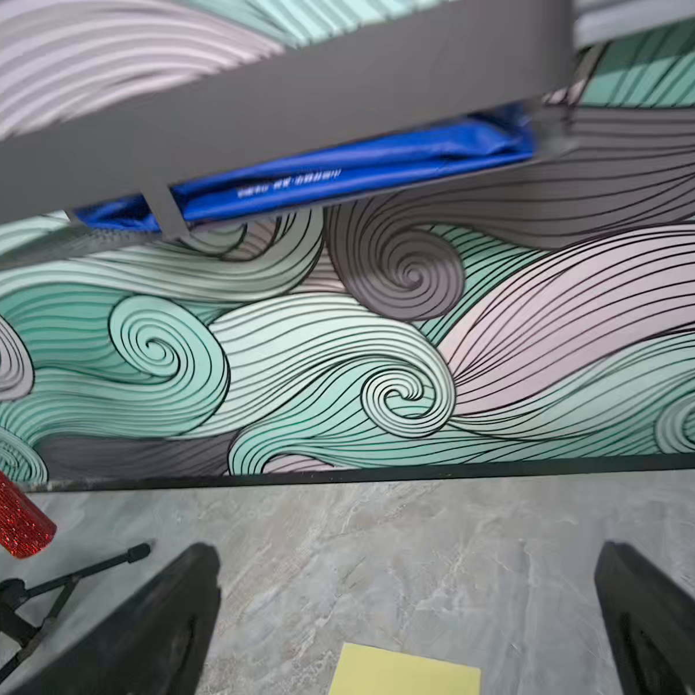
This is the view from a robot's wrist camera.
gripper move toward the yellow square paper seen at (372, 672) = Left by 2.7 centimeters, down by 27.5 centimeters and forward by 10.8 centimeters
